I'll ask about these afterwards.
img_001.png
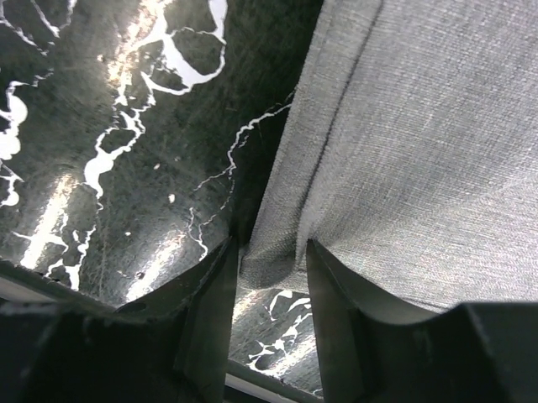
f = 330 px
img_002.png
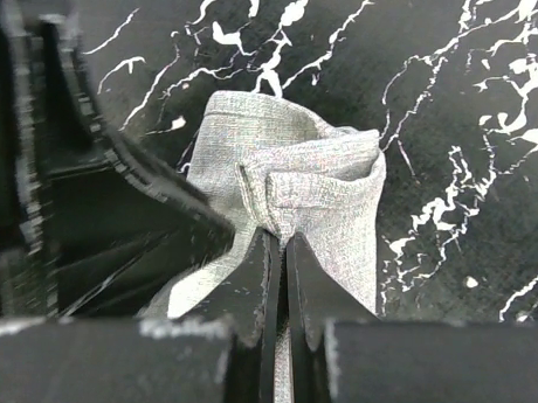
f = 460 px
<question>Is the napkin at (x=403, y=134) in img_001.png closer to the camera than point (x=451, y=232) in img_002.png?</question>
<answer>yes</answer>
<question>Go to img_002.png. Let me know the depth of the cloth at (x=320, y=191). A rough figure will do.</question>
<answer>around 14 cm</answer>
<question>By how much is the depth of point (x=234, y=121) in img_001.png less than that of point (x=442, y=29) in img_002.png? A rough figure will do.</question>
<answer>9 cm</answer>
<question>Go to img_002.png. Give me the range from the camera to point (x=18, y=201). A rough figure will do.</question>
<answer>around 9 cm</answer>
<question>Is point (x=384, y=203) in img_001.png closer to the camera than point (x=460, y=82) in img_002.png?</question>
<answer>yes</answer>
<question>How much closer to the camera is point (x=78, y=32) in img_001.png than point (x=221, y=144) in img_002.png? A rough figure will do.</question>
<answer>9 cm</answer>
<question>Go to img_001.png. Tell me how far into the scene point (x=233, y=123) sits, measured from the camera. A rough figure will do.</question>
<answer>around 12 cm</answer>
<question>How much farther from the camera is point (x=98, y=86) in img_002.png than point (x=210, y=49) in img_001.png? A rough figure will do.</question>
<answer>12 cm</answer>
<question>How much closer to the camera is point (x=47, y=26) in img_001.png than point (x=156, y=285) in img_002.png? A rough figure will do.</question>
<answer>5 cm</answer>
